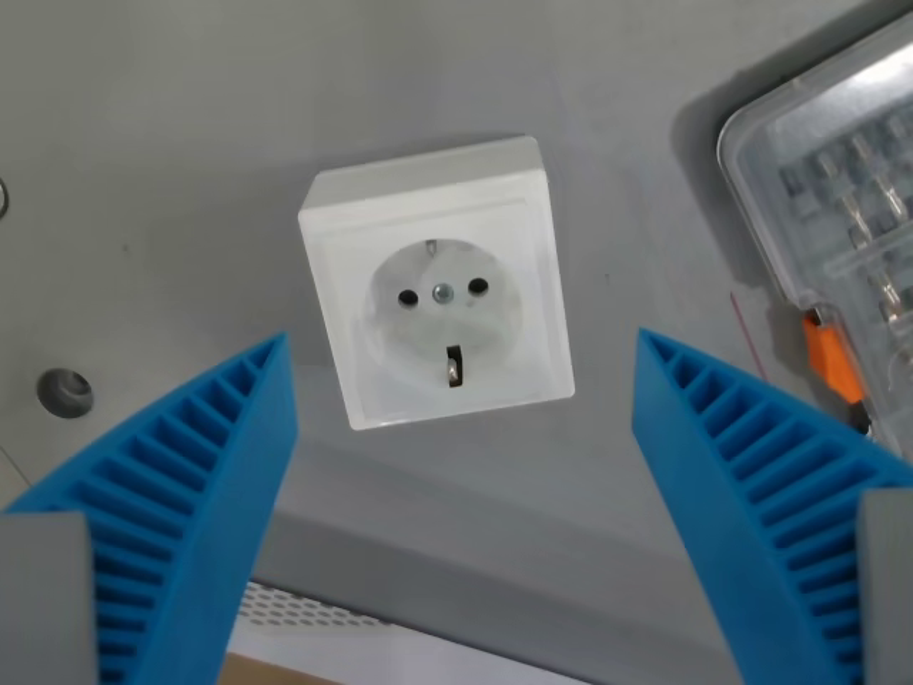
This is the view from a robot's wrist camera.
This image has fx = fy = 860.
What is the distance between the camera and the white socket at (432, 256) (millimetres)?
The depth is 226 mm.
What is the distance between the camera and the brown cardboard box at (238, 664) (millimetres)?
The depth is 270 mm.
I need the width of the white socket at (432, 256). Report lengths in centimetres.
6.0 cm wide.
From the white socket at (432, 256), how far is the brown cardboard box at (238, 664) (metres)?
I'd say 0.144 m.
